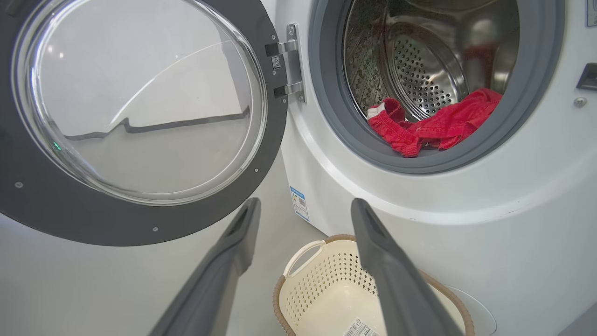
Checking the point at <452, 277> against the point at <529, 303>, the one with less depth is the point at <529, 303>.
The point at <540, 264> appears at a camera distance of 24 cm.
Looking through the camera, the point at <371, 191> is about 43 cm away.
Of the point at <300, 55> and the point at <385, 89>, nearest the camera position is the point at <300, 55>.
A straight line from the point at <540, 264> to the point at <243, 84> would be 48 cm long.
